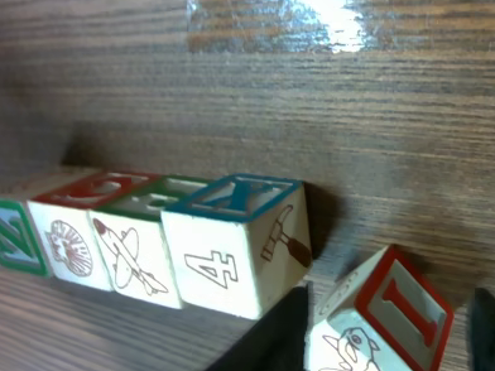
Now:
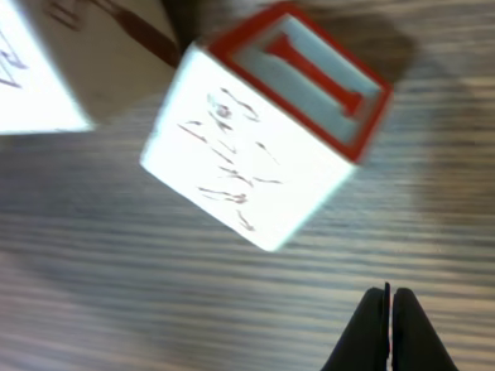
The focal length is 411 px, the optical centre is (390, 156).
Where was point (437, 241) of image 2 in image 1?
out of view
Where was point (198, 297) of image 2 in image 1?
out of view
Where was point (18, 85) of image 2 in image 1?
[227, 287]
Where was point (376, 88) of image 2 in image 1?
[444, 314]
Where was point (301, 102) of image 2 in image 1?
[401, 336]
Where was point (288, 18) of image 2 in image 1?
[395, 264]
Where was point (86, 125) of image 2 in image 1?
[259, 317]
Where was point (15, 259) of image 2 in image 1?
[111, 347]
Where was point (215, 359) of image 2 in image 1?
out of view
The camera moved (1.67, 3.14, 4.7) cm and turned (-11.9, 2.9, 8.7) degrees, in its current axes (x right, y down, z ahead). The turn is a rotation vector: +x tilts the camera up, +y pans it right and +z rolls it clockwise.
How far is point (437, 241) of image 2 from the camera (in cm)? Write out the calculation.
In image 1: out of view, so can't triangulate
Estimated depth ~ 10.9 cm
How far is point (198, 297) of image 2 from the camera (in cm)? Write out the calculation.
In image 1: out of view, so can't triangulate
Estimated depth ~ 15.3 cm
